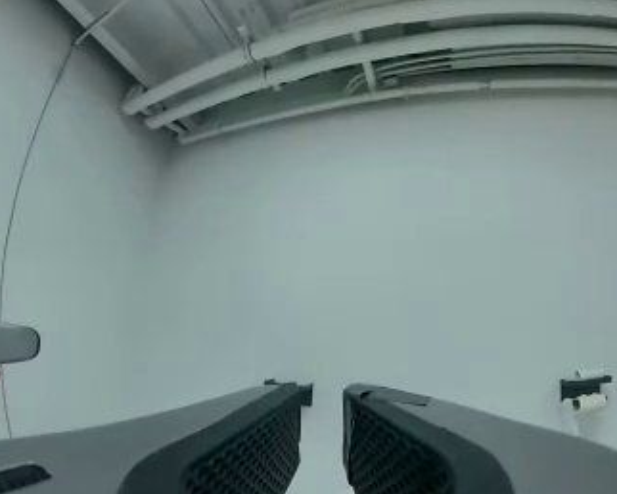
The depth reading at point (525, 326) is 2.9 feet.
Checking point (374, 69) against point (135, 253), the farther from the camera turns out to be point (135, 253).
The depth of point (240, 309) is 4.4 feet.
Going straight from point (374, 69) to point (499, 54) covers 2.2 feet.
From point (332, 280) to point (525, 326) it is 2.6 feet.
